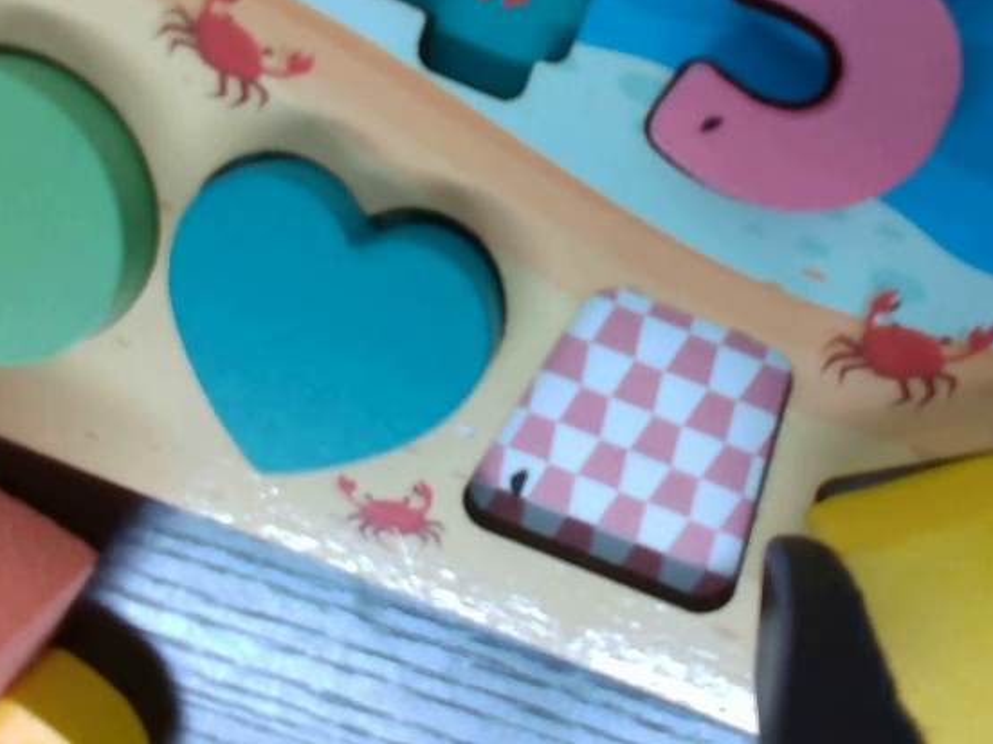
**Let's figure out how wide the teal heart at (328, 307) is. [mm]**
28 millimeters.

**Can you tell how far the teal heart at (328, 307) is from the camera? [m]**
0.092 meters.

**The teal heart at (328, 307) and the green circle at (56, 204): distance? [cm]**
2.4 centimeters.

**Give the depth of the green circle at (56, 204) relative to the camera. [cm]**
9.3 centimeters.

